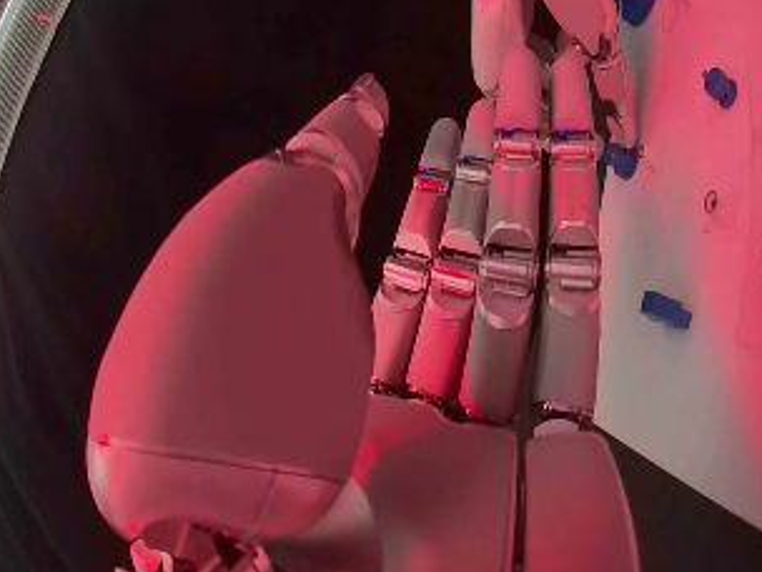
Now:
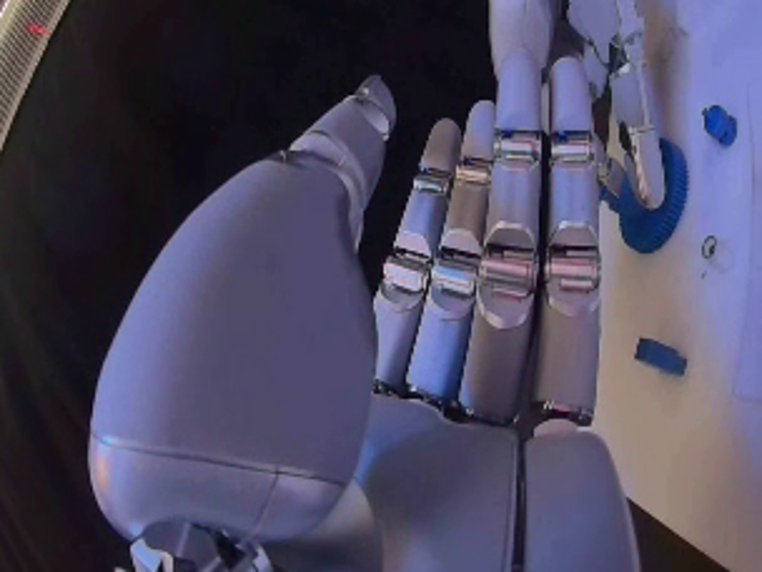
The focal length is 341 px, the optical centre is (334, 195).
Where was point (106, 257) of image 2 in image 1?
[117, 237]
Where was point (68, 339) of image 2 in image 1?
[80, 320]
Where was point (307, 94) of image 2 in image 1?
[313, 71]
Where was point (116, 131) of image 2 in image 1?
[125, 114]
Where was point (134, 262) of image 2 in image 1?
[144, 241]
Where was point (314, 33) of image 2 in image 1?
[320, 12]
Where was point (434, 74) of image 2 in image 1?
[440, 49]
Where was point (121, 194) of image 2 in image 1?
[131, 175]
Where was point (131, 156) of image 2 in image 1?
[140, 138]
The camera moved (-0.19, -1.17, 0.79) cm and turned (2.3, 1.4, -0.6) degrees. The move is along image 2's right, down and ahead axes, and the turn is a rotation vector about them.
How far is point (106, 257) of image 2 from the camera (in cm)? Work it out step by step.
Match in image 1: (117, 237)
Lens distortion: too large to triangulate
Depth by eye: about 67.3 cm
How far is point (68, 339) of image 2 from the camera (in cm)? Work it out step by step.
Match in image 1: (80, 320)
Lens distortion: too large to triangulate
Depth by eye: about 63.5 cm
